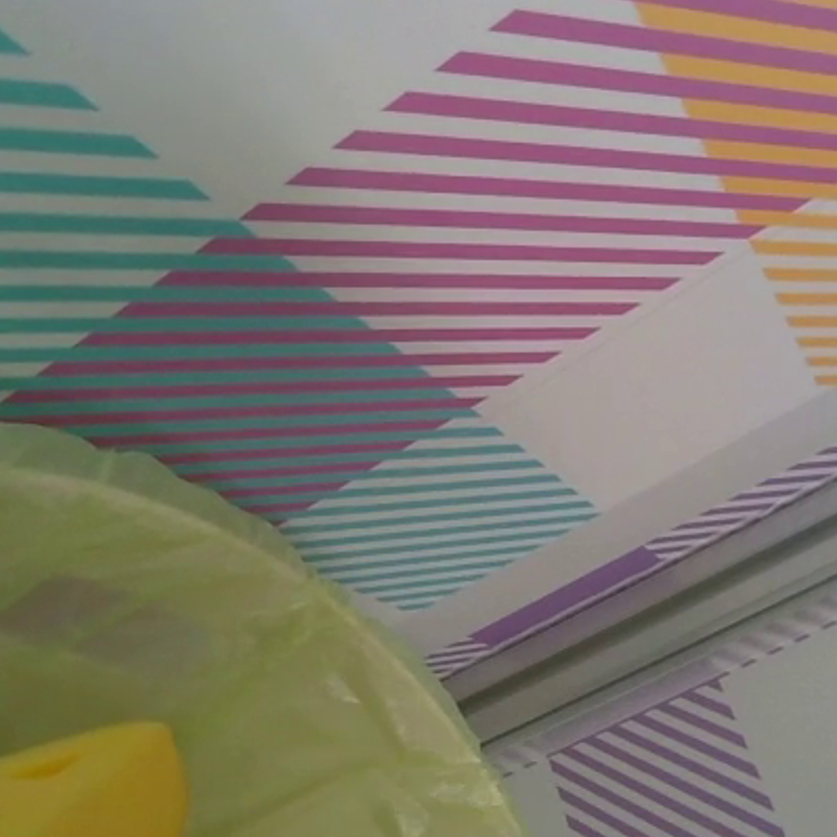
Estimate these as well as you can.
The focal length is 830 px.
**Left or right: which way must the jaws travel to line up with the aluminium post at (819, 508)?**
right

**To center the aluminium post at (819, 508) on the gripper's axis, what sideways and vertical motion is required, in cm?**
11.1 centimetres to the right, 9.5 centimetres down

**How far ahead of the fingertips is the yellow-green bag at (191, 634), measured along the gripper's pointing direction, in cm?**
8.6 centimetres

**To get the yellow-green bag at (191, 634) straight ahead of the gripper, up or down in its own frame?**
down

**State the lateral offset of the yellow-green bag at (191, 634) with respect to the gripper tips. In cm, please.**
8.3 centimetres to the left

